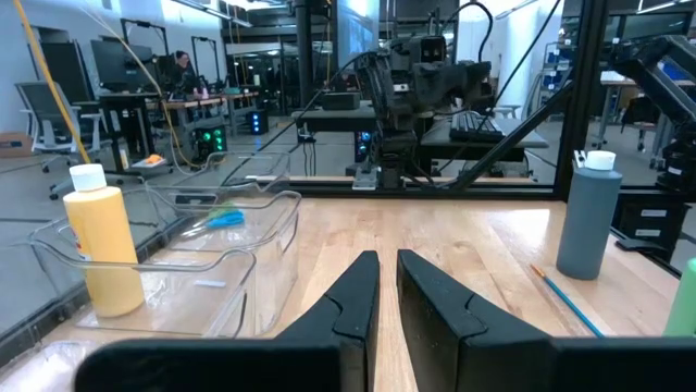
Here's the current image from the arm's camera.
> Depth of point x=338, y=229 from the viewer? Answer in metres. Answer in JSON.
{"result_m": 0.619}
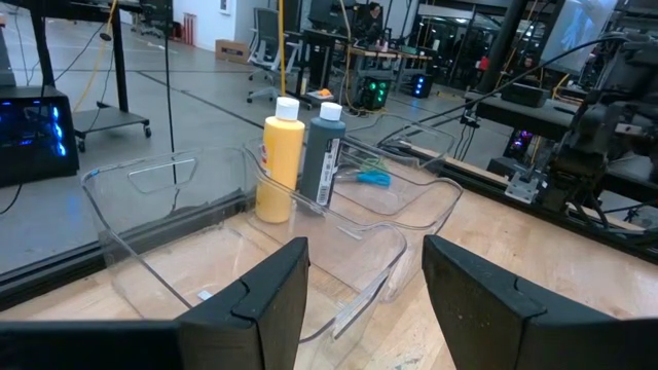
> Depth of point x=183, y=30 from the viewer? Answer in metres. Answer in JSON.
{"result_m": 6.025}
